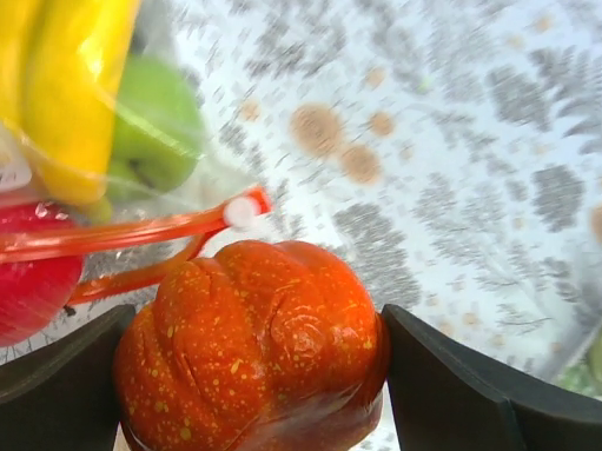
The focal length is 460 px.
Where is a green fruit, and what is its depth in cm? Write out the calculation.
Position in the image: (158, 143)
Endpoints: (151, 195), (167, 64)
Span in pixels = sqrt((167 - 151)^2 + (195 - 64)^2) = 132 px
Real span: about 6.9 cm
Depth = focal length * real span / span in pixels = 460 * 6.9 / 132 = 24.0 cm
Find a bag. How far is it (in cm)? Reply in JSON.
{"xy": [51, 192], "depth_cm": 20.8}
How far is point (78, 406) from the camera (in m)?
0.10
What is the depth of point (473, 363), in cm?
9.4
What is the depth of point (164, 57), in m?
0.31
